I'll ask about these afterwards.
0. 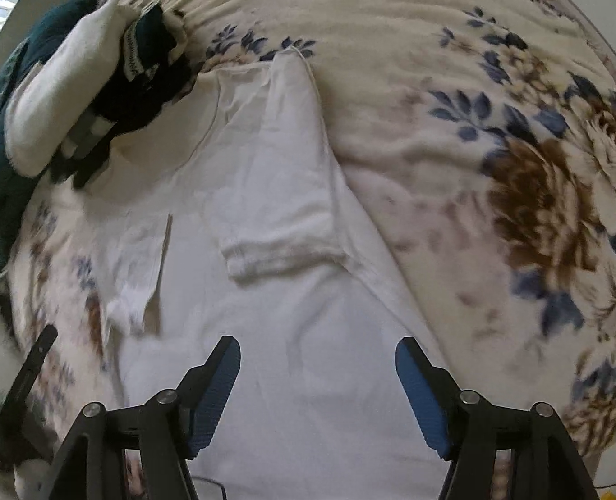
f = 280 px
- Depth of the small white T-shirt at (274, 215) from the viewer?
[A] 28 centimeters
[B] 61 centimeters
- A
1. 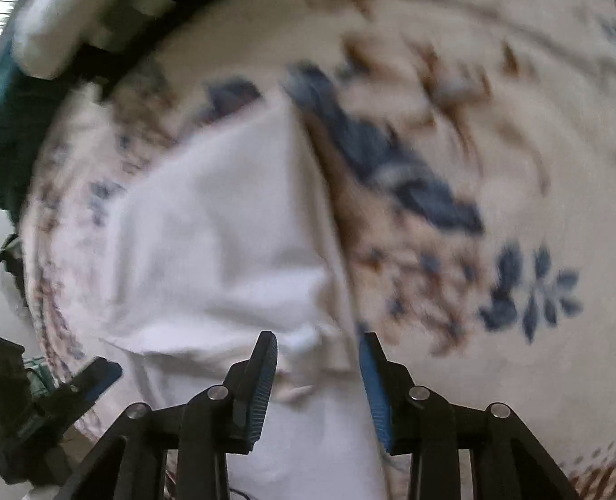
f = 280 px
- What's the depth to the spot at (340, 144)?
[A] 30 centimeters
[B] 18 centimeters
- B
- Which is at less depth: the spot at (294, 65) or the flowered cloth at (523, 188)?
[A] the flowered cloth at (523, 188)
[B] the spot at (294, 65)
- A
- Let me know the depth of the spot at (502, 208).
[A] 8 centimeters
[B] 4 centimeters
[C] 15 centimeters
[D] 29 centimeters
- C
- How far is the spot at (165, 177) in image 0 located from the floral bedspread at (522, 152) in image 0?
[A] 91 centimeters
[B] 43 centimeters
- B
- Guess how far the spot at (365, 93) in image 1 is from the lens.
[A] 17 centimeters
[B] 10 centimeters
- A
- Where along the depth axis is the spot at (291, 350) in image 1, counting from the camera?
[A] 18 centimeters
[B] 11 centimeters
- A
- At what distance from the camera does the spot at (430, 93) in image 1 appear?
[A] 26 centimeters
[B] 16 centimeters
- B
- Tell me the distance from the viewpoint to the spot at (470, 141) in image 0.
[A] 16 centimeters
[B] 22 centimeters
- B
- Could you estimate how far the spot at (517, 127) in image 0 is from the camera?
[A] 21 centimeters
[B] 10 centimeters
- A
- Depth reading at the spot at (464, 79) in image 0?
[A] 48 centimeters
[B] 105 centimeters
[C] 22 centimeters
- C
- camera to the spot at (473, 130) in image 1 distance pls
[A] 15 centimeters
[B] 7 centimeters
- A
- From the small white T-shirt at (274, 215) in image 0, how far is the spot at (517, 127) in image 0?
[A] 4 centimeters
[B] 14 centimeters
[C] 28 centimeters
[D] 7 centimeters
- C
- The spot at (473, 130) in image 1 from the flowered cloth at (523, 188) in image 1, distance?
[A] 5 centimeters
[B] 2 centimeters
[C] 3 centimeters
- A
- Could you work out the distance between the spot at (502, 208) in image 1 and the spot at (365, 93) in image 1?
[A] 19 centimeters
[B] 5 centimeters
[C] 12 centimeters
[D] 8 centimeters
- C
